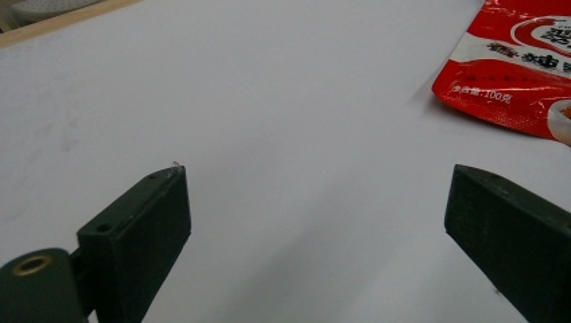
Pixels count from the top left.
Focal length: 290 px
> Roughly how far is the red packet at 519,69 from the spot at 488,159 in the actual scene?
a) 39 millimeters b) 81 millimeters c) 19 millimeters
b
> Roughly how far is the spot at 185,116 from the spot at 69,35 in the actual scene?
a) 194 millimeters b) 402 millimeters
a
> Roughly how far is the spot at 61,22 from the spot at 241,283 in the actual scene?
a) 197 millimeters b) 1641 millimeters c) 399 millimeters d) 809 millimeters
c
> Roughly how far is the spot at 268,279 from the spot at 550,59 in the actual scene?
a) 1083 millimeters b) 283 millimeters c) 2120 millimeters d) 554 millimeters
b
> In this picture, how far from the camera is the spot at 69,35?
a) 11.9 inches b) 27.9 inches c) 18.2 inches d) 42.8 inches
a
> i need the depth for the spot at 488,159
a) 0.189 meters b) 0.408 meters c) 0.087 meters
a
